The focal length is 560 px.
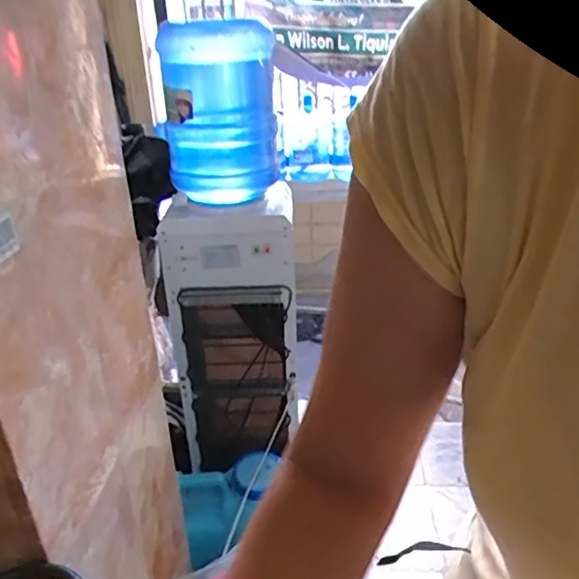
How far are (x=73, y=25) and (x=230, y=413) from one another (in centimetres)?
109.4

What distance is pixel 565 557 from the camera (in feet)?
0.832

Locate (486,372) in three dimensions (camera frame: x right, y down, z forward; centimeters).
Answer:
(9.2, 3.8, 26.1)

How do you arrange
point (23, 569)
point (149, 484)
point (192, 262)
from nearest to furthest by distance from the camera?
point (23, 569) → point (149, 484) → point (192, 262)

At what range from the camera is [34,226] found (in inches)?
22.69

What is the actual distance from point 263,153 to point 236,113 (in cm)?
16.9

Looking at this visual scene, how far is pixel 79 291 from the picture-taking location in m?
0.658

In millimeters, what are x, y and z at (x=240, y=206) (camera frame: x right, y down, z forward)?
(-115, -195, 1306)

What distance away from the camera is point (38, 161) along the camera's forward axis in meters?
0.590

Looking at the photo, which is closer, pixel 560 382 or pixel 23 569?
pixel 560 382

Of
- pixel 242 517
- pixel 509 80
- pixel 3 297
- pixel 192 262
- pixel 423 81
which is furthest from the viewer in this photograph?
pixel 192 262

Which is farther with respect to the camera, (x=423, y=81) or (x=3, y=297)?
(x=3, y=297)

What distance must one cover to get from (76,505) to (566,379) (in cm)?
60.9

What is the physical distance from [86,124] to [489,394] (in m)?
0.644

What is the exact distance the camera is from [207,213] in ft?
4.387

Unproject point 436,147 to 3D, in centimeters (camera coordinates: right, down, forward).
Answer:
(6.1, -5.9, 23.1)

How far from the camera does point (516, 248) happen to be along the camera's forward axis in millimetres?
229

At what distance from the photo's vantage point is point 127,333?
812 mm

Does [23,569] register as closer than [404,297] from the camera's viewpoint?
No

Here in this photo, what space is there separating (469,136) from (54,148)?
540 millimetres

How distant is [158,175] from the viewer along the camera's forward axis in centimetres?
153.1

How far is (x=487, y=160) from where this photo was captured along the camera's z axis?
0.727ft

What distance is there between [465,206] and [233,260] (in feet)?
3.512
